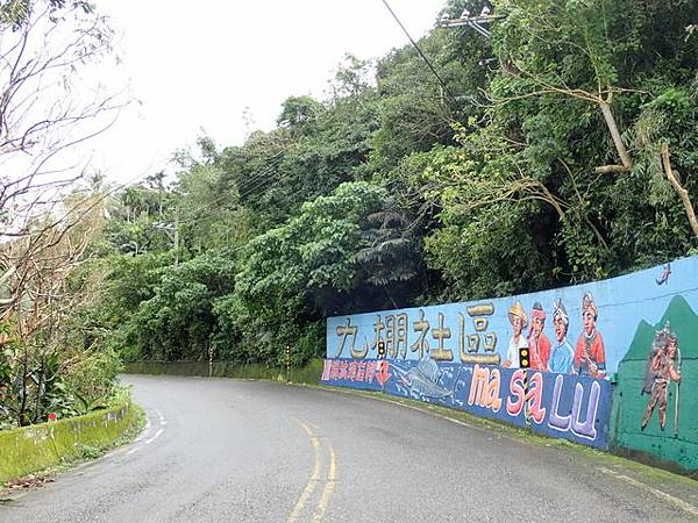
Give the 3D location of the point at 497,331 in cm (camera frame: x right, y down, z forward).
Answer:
(394, 187, 1888)

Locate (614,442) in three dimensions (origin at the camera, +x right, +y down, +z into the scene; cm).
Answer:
(408, 278, 1091)

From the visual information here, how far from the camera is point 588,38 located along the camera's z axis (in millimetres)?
13289

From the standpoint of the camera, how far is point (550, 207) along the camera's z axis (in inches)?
739

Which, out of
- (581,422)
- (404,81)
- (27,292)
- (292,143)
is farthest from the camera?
(292,143)

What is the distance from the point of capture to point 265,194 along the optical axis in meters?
36.9

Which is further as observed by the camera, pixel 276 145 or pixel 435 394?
pixel 276 145

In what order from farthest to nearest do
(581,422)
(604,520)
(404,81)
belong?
(404,81), (581,422), (604,520)

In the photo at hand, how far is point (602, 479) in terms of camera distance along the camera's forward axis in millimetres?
8734

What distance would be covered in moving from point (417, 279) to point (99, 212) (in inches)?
666

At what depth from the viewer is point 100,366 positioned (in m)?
17.2

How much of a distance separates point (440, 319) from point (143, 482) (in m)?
14.5

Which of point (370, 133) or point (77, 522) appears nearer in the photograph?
point (77, 522)

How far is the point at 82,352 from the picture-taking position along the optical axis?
14758mm

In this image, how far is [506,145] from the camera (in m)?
18.0

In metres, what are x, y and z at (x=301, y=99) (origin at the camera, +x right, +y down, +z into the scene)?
(-2.62, -9.02, 39.53)

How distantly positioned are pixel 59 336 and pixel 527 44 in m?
11.0

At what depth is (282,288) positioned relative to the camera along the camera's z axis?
2914cm

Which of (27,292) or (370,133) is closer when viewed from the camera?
(27,292)

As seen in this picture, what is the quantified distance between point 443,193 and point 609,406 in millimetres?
8301

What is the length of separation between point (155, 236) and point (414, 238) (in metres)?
33.9

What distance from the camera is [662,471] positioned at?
9391mm

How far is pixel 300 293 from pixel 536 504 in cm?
2403
